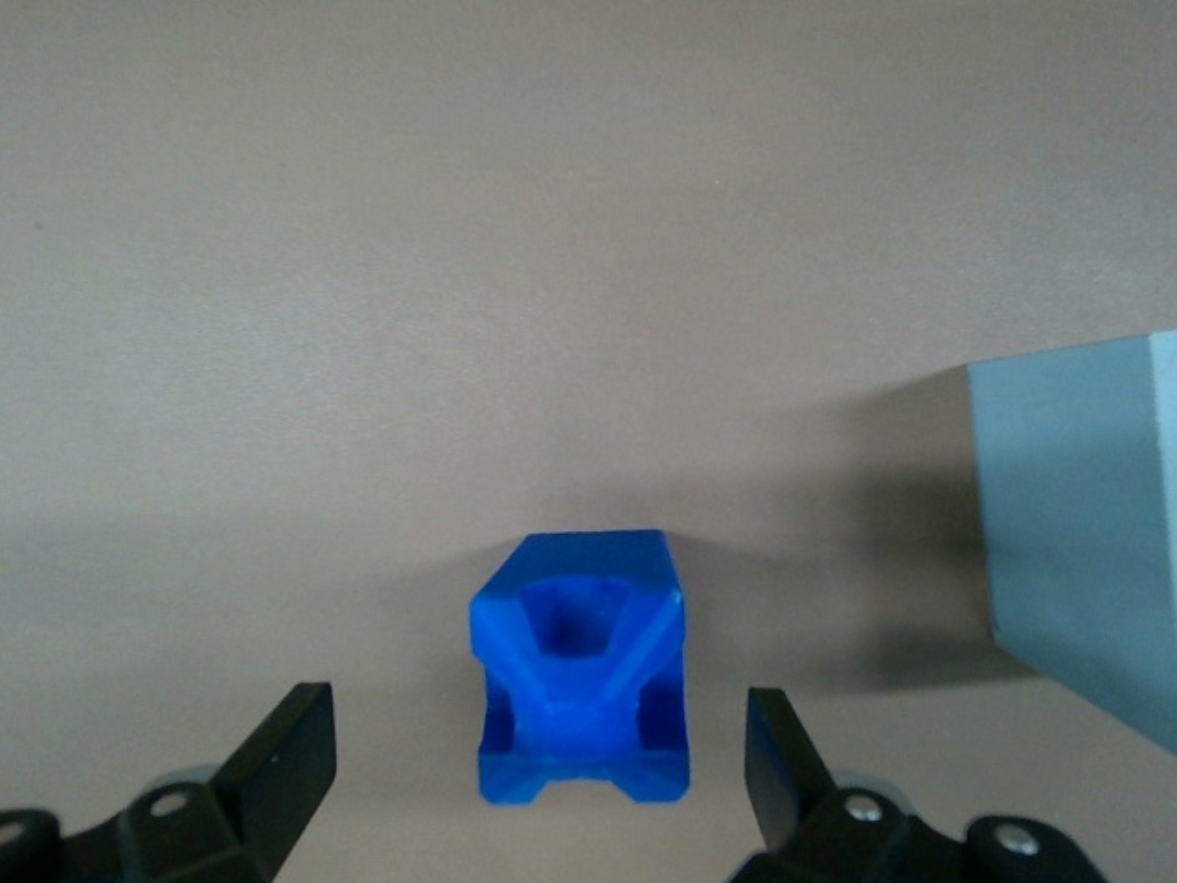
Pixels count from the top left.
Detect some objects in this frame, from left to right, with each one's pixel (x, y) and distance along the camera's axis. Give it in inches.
blue plastic block: [578, 639], 5.8 in
blue plastic block: [1076, 447], 6.9 in

